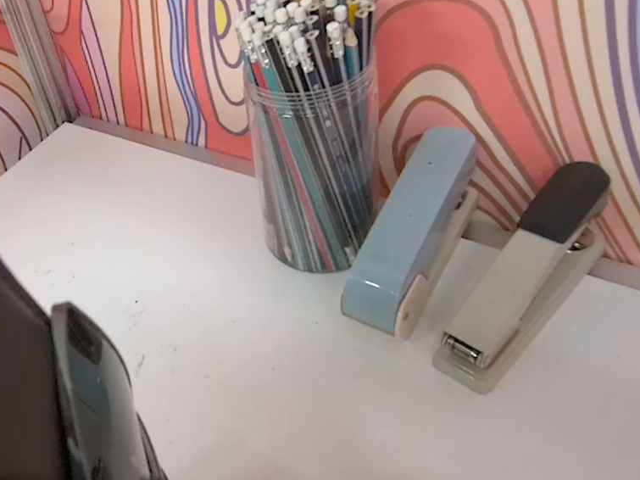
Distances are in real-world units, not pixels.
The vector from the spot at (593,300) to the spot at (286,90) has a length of 24 cm.
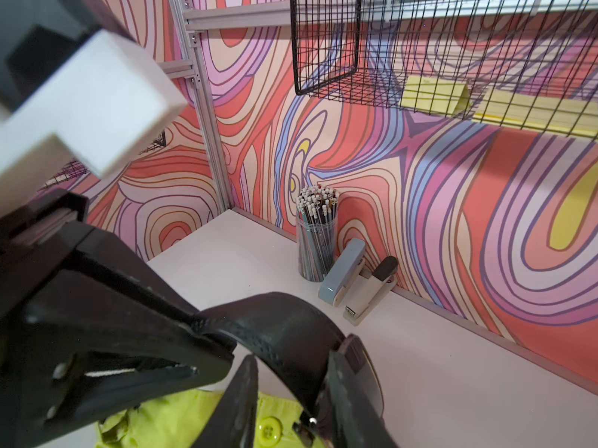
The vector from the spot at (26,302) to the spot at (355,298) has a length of 47 cm.
